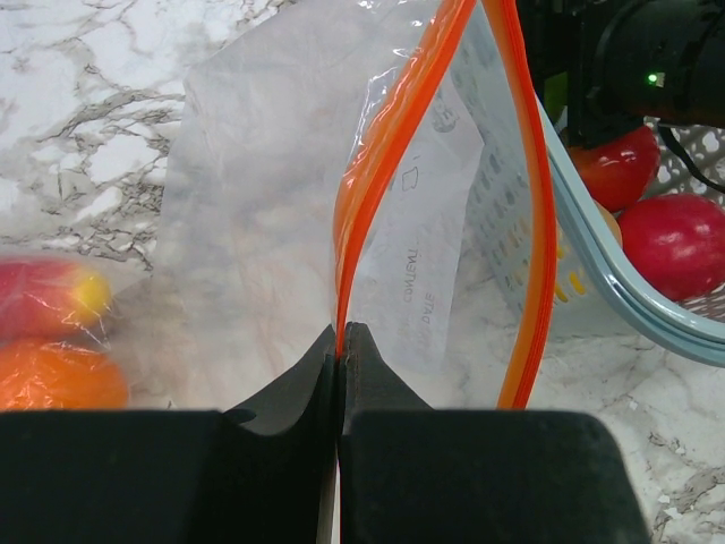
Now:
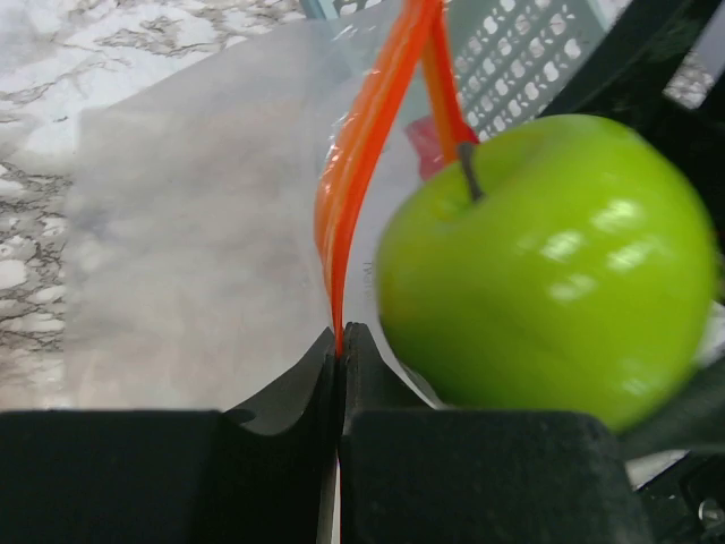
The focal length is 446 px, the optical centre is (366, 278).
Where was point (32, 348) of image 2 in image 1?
[182, 321]
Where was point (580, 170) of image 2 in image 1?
out of view
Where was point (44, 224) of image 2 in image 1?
[200, 211]
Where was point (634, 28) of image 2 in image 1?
moved
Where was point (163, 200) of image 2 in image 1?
[303, 193]
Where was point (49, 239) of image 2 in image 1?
[203, 225]
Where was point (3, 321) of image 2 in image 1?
[162, 295]
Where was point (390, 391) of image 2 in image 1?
on the gripper
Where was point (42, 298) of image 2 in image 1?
[193, 277]
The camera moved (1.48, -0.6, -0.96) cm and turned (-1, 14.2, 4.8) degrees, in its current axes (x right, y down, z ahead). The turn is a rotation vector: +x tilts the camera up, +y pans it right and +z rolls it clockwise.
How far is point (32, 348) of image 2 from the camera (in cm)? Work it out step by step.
Same point in image 1: (182, 321)
Lens distortion: small
With the camera's turn undone = (182, 321) rotated by (1, -14.2, -4.8) degrees = (40, 342)
Parallax in x = 40 − 32 = 8 px, too small to triangulate
Estimated depth ≈ 30.3 cm
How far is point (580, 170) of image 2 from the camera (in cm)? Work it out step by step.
Same point in image 1: out of view, so can't triangulate
Estimated depth ≈ 8.6 cm
